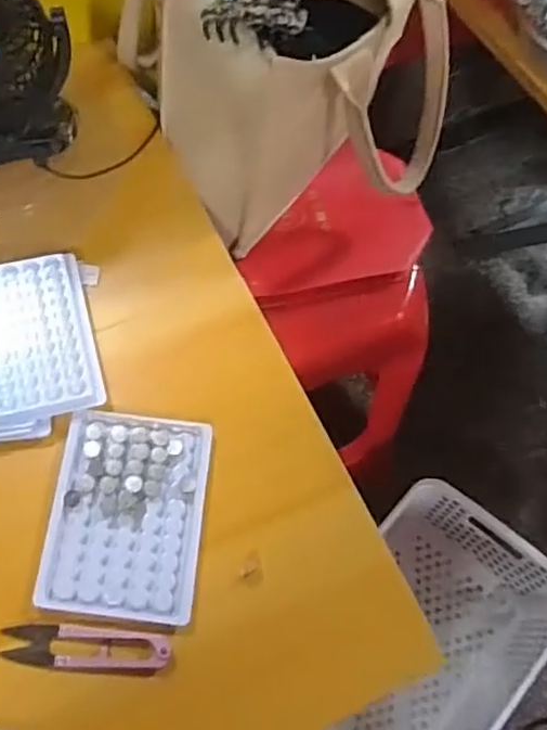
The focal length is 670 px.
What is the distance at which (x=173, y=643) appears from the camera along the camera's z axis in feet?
1.337

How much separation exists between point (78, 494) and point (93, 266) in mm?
179

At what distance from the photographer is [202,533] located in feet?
1.425

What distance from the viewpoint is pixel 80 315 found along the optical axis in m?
0.474

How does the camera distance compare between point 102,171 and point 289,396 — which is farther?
point 102,171

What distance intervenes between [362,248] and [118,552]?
0.341 metres

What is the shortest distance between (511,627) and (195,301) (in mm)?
596

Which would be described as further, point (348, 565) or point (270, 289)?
point (270, 289)

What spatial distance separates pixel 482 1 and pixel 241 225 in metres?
0.382

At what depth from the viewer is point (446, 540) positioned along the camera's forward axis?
2.901ft

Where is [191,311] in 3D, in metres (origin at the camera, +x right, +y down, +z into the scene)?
(-0.067, -0.041, 0.511)

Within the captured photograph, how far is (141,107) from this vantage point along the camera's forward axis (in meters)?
0.584

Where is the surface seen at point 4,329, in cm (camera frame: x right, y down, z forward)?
(-19.5, -2.6, 46.1)

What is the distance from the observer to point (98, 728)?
387 millimetres

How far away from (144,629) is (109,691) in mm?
39

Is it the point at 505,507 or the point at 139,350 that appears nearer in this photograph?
the point at 139,350

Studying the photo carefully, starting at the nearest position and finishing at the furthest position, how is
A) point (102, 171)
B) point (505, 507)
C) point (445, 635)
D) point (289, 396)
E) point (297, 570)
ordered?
1. point (297, 570)
2. point (289, 396)
3. point (102, 171)
4. point (445, 635)
5. point (505, 507)

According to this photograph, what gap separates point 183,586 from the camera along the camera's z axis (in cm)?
42.3

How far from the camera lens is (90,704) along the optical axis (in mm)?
391

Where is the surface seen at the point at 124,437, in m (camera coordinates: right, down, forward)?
(-0.106, 0.050, 0.454)

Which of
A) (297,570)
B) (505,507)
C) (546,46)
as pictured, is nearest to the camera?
(297,570)

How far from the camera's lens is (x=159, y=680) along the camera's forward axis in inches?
15.72

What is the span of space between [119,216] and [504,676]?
27.13 inches
